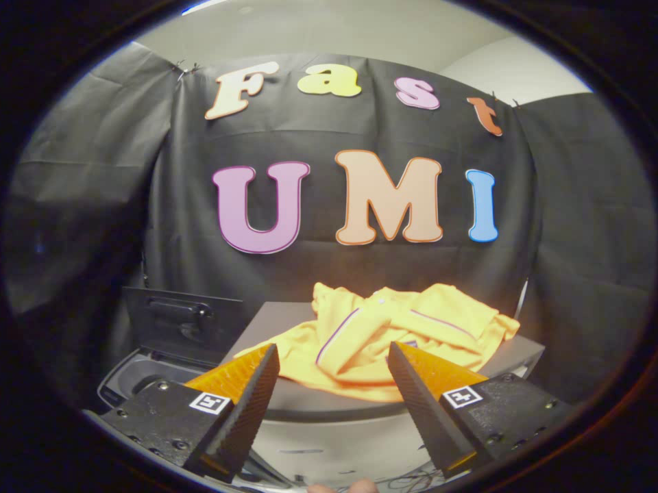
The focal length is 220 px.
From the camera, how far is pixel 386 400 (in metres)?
0.129

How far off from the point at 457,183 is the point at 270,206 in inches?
23.60

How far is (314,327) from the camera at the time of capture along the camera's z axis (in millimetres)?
225

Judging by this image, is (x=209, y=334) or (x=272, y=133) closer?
(x=209, y=334)

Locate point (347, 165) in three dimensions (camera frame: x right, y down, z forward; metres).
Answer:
(0.049, -0.253, 0.572)

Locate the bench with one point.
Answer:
[275, 318]

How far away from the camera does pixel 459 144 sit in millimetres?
628

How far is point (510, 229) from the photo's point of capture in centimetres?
66.8

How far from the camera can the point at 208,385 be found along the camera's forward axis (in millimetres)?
74

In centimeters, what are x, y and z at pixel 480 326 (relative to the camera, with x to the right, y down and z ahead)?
(16.9, 10.1, 19.4)

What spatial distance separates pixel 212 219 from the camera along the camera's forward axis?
62.2 centimetres

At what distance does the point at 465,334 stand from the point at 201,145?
825mm

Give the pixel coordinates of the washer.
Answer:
(144, 376)

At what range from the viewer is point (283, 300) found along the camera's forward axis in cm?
63.7

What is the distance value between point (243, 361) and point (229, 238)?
0.586 metres

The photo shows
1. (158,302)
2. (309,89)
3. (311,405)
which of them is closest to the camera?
(311,405)

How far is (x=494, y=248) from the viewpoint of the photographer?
66.5cm

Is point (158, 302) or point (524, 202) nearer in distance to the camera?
point (158, 302)

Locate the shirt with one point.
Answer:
(371, 331)

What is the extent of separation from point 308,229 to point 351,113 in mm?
450
